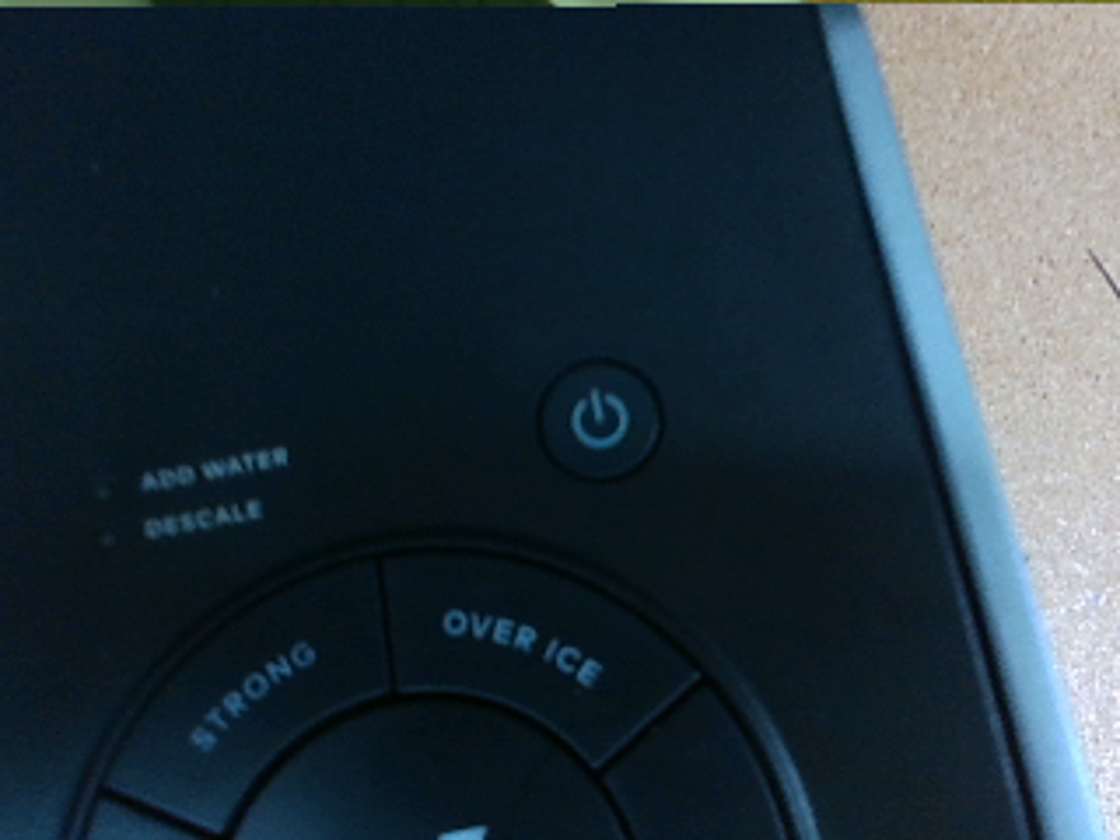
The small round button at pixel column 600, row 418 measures 1 cm across.
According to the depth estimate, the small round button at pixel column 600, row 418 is 11 cm from the camera.
